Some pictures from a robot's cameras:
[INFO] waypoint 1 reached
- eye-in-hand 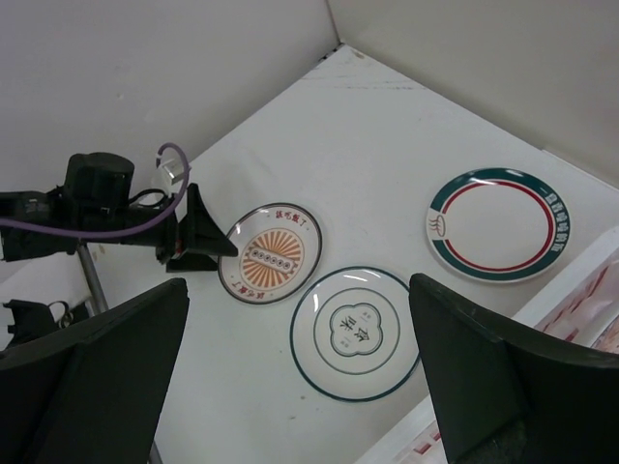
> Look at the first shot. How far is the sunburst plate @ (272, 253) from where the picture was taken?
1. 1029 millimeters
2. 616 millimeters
2
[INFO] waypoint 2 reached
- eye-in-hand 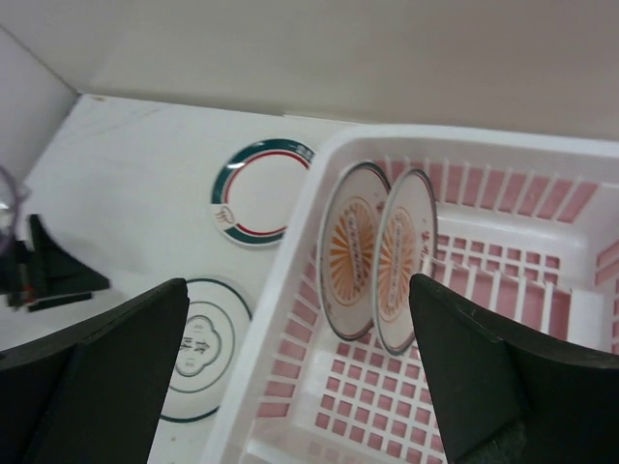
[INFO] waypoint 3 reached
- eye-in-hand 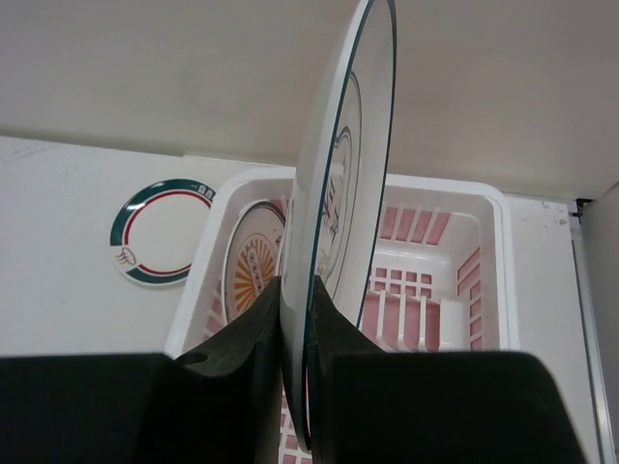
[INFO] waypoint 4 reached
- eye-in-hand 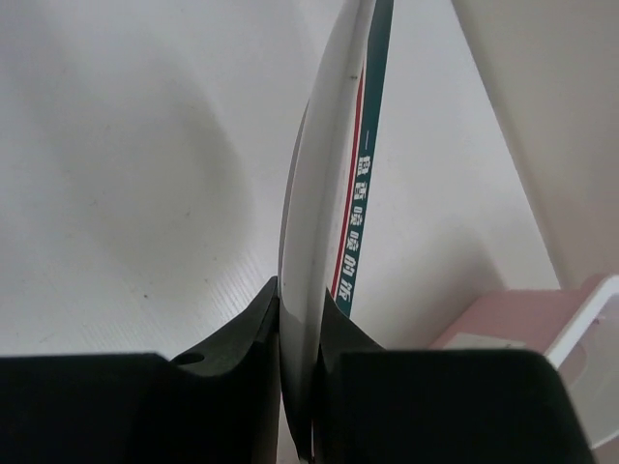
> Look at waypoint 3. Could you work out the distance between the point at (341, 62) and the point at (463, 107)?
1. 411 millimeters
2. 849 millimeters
1
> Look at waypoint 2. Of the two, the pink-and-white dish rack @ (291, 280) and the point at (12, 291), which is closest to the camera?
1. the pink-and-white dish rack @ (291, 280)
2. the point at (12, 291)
1
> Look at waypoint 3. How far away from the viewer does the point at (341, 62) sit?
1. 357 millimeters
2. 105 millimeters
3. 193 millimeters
2
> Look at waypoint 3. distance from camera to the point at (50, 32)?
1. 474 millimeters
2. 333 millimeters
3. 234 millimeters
1
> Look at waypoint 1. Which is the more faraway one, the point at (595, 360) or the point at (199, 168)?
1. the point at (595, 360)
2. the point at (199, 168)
2
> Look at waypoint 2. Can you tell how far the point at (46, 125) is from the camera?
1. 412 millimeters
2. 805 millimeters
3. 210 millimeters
2
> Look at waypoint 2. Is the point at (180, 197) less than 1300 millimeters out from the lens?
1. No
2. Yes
2
